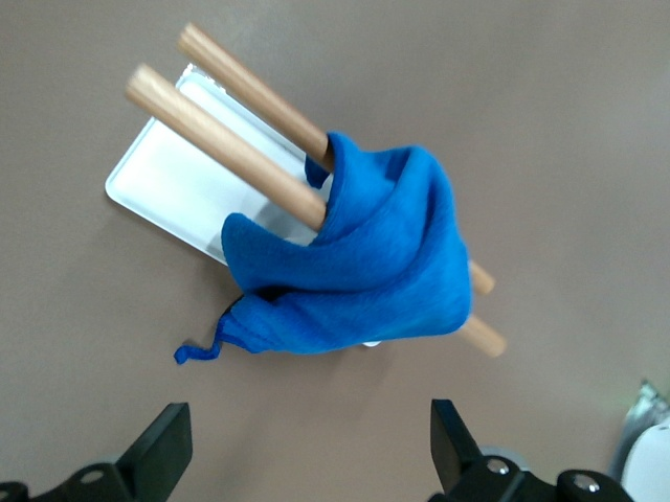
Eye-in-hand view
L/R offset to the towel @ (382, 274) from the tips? To be in line with the towel, the fingertips should slide 0.031m right.
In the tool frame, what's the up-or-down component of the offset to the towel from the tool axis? The gripper's vertical error to the towel, expressed in its own frame, is 0.050m up.
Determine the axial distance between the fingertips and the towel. In the gripper's forward direction, the gap from the tips to the towel measures 0.035m.
